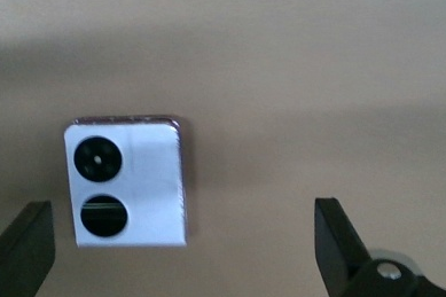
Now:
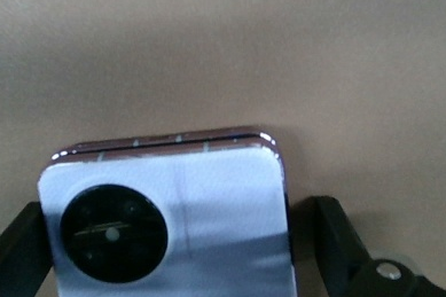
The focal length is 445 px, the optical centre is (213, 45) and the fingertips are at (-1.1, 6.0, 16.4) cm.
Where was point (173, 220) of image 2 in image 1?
[125, 154]
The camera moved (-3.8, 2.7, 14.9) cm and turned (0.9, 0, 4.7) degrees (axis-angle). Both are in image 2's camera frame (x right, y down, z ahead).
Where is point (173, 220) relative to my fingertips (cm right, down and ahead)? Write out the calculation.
In image 1: (125, 154)
Lens distortion: small
Corrected for the turn = (125, 154) rotated by (-0.9, 0, -4.7) degrees = (134, 168)
Disparity in y = 168 − 220 = -52 px
Pixels from centre = 168 − 45 = 123 px
Depth = (focal length × move down − pixels from centre × move ahead) / disparity = (445 × 2.7 − 123 × 14.9) / (-52) = (1201.5 − 1832.7) / (-52) = -631.2 / (-52) = 12.1 cm
Right of the camera = (x − centre x) × depth / focal length = (173 − 213) × 12.1 / 445 = -1.1 cm
Down from the camera = (y − centre y) × depth / focal length = (220 − 45) × 12.1 / 445 = 4.8 cm
Offset = (right, down, depth) − fingertips = (-1.1, 4.8, 12.1) − (-1.1, 6.0, 16.4) = (0.0, -1.2, -4.3) cm
Between the fingers? maybe
